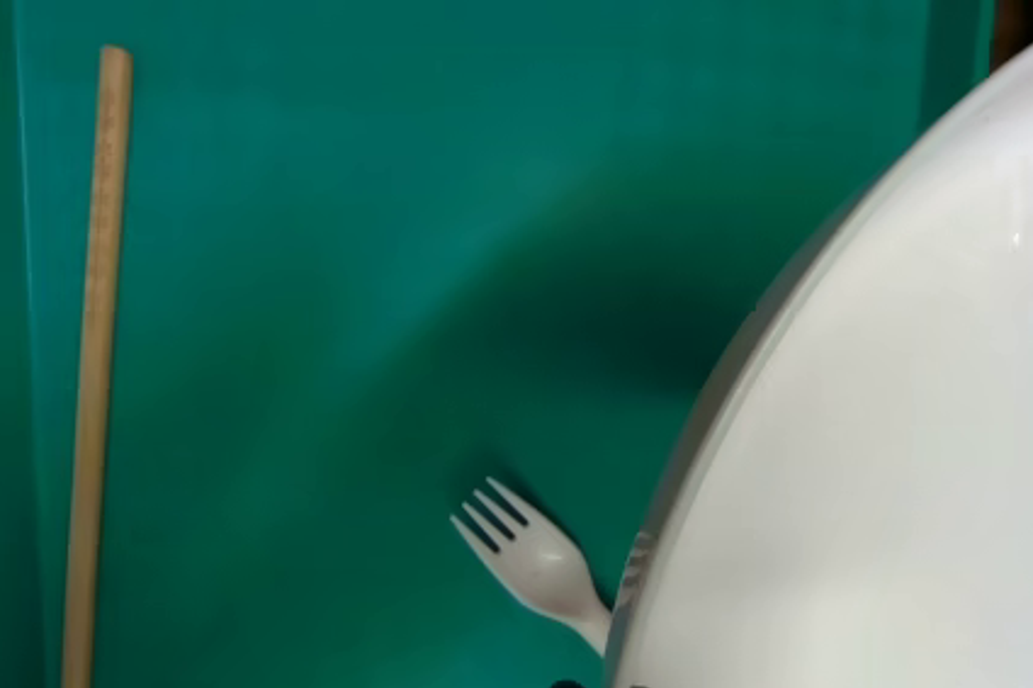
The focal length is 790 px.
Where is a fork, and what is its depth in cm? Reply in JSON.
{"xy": [533, 557], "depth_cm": 25.4}
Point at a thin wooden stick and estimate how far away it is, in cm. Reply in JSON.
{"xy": [110, 137], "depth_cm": 20.7}
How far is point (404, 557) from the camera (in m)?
0.248
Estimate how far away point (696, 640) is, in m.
0.098
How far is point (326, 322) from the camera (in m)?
0.231
